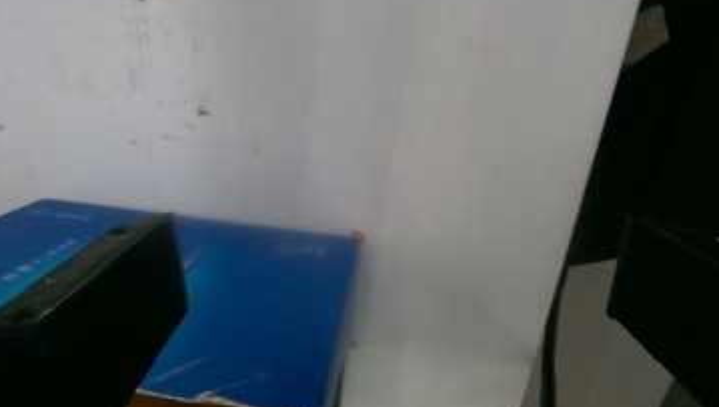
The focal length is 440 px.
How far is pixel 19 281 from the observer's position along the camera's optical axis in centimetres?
21.9

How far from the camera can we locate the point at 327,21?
26.4 centimetres

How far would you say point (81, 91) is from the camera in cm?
29.2

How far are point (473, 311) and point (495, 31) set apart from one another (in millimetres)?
194

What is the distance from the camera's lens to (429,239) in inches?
12.12

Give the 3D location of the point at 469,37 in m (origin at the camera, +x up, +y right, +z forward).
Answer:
(0.099, 0.065, 0.261)

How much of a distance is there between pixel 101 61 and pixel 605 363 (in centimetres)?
122.9

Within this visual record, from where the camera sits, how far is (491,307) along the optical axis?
1.059ft

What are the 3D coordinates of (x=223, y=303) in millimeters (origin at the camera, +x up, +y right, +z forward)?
(-52, -70, 222)

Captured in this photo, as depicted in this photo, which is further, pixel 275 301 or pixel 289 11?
pixel 289 11

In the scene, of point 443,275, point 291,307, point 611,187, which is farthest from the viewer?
point 611,187

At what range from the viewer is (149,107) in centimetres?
29.2

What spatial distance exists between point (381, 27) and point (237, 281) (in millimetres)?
172

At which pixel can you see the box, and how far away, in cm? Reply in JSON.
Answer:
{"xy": [257, 303], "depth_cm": 22.5}

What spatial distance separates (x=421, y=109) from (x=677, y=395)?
1247 millimetres

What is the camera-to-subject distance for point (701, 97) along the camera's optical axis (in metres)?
0.424

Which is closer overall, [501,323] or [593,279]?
[501,323]

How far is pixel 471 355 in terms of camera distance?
0.339 meters
